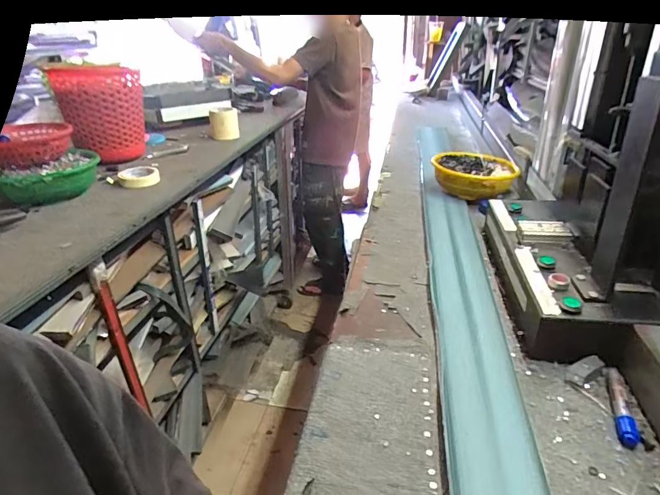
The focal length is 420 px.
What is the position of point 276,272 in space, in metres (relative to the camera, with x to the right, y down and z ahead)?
(-0.271, 0.127, 2.114)

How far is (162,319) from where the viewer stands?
1.15 m

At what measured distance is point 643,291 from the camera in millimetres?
616

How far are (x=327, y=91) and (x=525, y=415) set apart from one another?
6.144ft

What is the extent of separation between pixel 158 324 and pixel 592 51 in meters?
1.15

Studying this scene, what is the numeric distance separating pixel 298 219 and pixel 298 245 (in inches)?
11.03

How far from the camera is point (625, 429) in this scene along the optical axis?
48.3cm

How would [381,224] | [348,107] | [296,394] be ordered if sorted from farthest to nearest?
1. [348,107]
2. [296,394]
3. [381,224]

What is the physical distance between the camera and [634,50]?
1.911ft

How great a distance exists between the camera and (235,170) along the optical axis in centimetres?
151.6

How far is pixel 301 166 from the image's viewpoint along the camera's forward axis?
6.713ft

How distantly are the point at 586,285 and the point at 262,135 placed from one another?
1429 mm

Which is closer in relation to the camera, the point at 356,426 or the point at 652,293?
the point at 356,426

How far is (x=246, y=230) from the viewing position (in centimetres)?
165.4

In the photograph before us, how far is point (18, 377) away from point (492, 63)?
5.389 feet

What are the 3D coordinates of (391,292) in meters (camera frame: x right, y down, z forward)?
(0.113, 0.083, 0.773)

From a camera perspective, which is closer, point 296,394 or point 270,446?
point 270,446

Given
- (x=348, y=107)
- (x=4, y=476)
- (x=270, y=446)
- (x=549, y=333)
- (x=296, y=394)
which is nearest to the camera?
(x=4, y=476)

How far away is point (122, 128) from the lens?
3.735 feet

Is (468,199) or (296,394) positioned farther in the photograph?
(296,394)

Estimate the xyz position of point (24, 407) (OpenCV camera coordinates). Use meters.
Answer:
(-0.142, 0.074, 0.194)

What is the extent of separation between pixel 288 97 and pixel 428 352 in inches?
67.61

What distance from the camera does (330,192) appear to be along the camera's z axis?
2.06 meters
